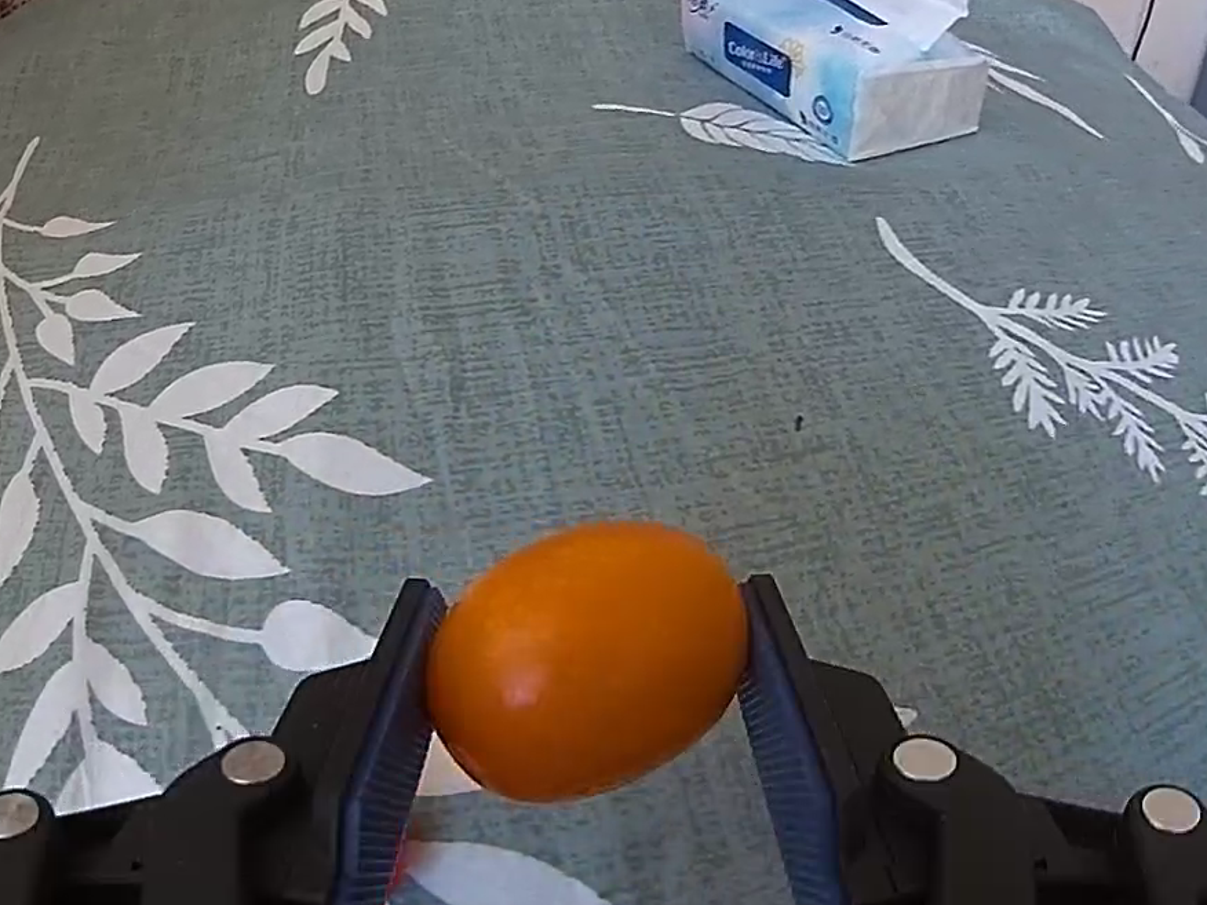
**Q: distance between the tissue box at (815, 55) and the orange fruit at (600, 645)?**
About 11.6 in

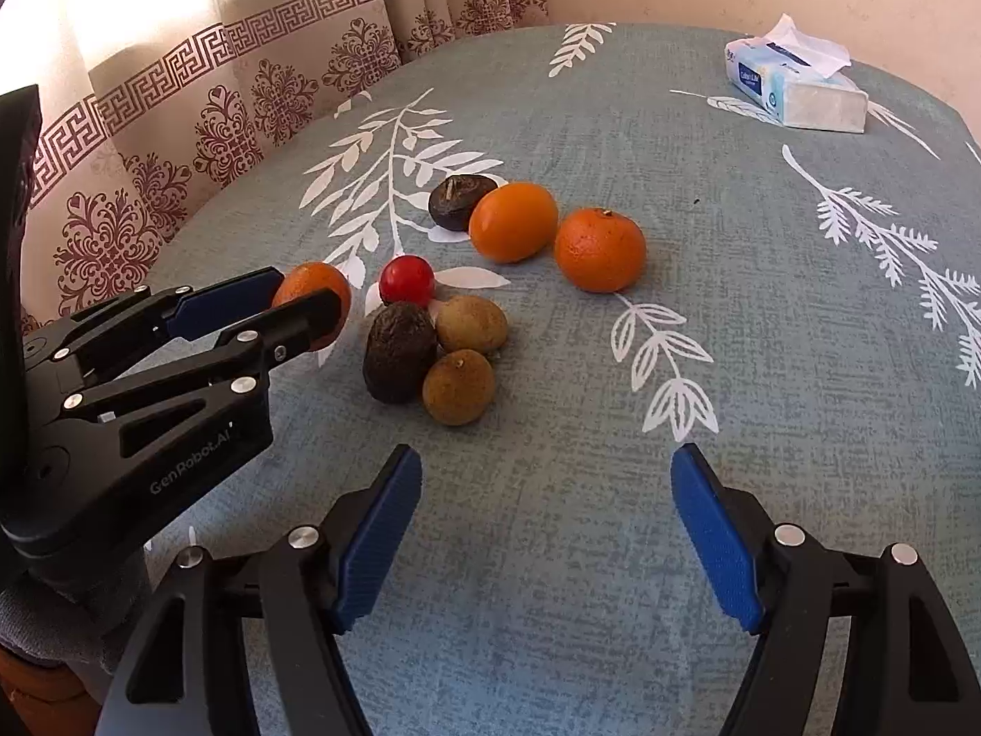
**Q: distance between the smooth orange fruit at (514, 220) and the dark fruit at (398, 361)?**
About 3.3 in

